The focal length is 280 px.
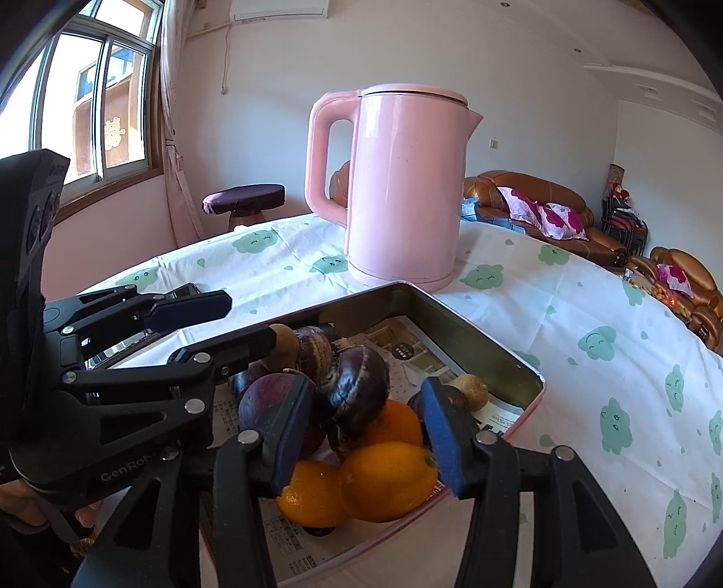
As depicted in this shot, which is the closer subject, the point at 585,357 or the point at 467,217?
the point at 585,357

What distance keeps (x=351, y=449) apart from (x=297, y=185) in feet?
7.68

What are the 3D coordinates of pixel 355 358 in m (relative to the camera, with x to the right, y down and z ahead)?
(-0.004, 0.020, 0.117)

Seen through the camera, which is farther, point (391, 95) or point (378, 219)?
point (378, 219)

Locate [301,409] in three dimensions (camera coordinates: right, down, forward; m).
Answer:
(-0.023, 0.036, 0.097)

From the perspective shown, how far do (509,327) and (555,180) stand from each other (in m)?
3.47

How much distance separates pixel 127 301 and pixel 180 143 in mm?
2437

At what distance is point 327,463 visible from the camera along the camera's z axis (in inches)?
4.65

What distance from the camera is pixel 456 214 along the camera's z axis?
0.28 metres

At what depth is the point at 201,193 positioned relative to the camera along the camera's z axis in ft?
6.20

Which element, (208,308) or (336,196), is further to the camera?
(336,196)

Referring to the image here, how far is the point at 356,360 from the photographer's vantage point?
0.12m

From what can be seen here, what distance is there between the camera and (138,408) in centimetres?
6.3

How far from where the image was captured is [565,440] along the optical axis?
0.485ft

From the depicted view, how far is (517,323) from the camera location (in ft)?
0.86

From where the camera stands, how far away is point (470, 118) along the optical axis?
227 millimetres

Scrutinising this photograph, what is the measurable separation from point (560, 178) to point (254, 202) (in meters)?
3.34

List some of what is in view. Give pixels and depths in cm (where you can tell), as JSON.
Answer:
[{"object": "pink kettle", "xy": [402, 186], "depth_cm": 25.3}, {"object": "metal tin", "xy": [492, 336]}, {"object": "cloud-print cloth", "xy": [587, 325], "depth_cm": 25.3}, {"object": "small brown fruit", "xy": [475, 391], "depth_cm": 16.4}]
